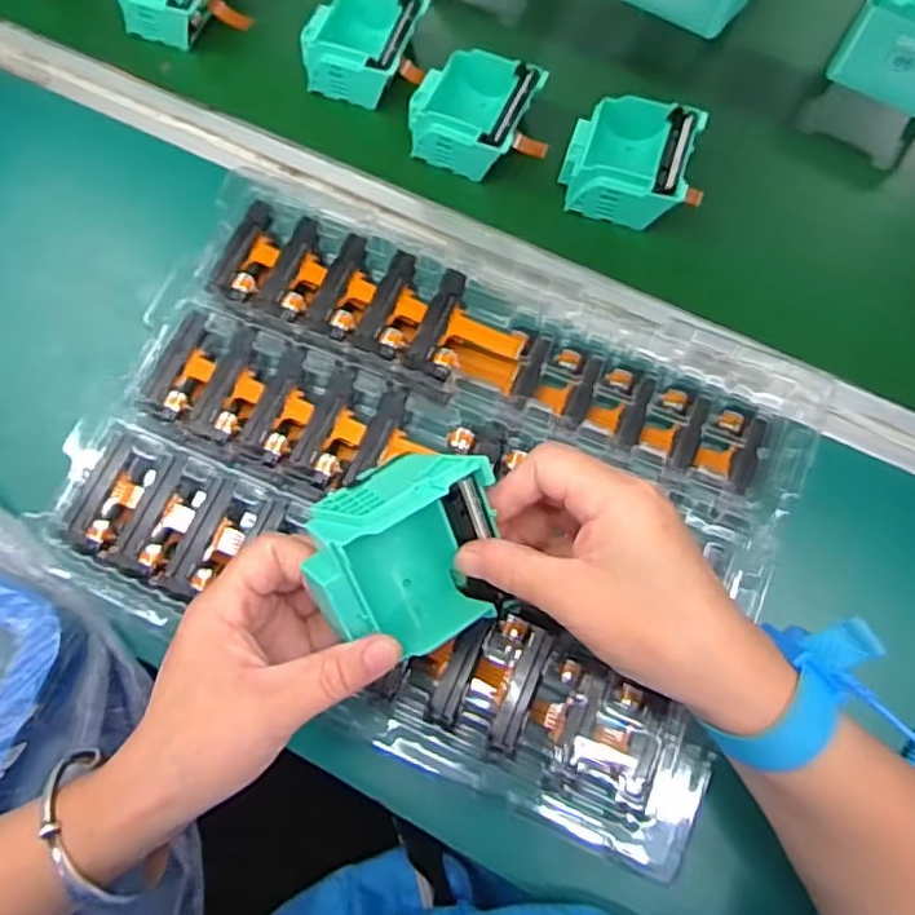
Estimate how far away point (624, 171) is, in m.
0.471
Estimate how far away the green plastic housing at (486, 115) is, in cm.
50.9
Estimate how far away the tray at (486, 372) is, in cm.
42.0
